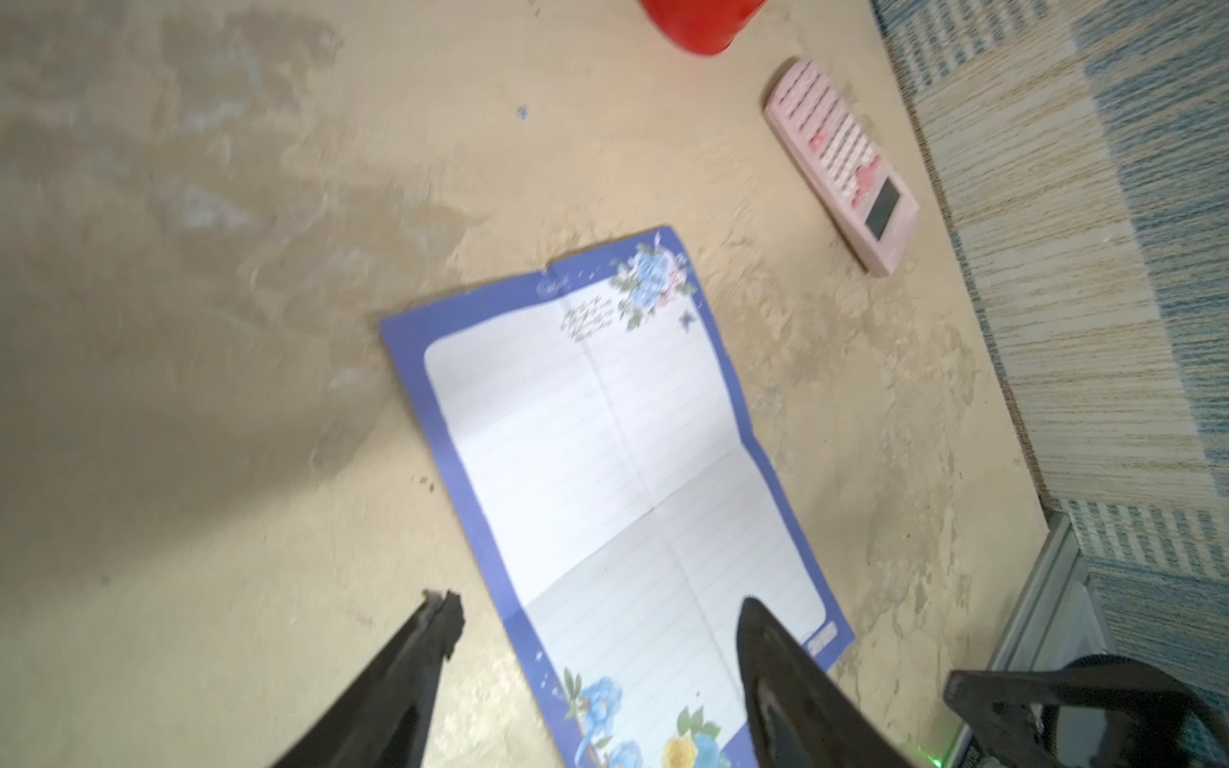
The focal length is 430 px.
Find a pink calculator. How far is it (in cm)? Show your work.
Position in the image: (864, 193)
Edge pixels: (784, 74), (903, 252)
Apparent span = sqrt((903 - 784)^2 + (252 - 74)^2) = 214 px
True span: about 15.4 cm
Distance from the camera = focal length * true span / apparent span = 430 * 15.4 / 214 = 30.9 cm
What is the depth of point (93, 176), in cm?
13.7
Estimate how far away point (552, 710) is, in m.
0.184
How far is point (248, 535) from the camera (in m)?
0.145
